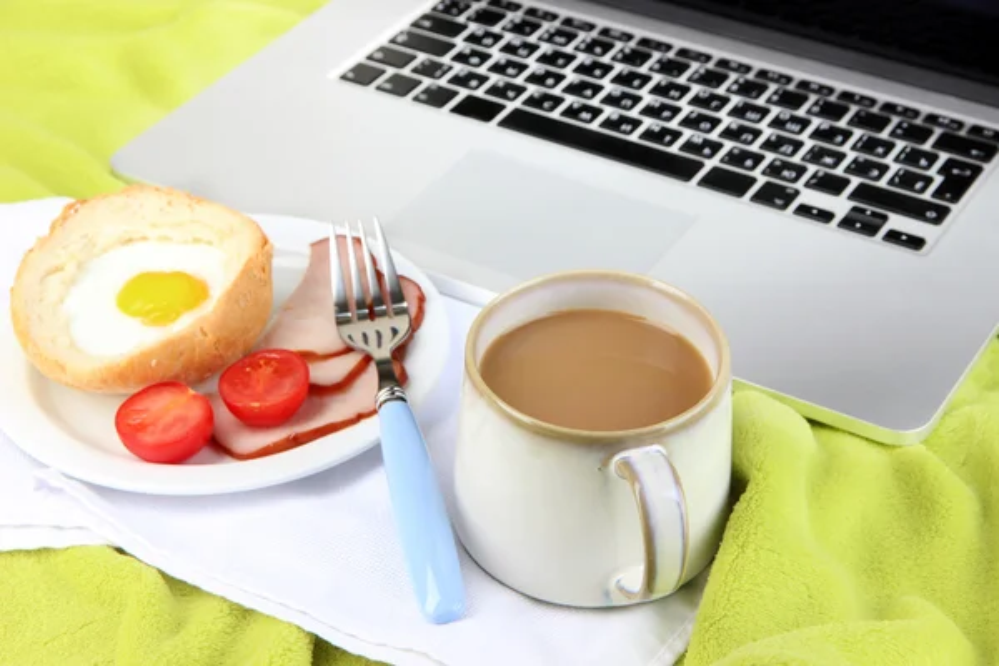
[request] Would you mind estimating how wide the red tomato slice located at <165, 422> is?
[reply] 35 millimetres
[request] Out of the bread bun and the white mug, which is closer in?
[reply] the white mug
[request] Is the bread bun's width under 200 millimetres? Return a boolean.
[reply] true
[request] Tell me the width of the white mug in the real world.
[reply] 88 millimetres
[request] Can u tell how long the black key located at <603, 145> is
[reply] 91 millimetres
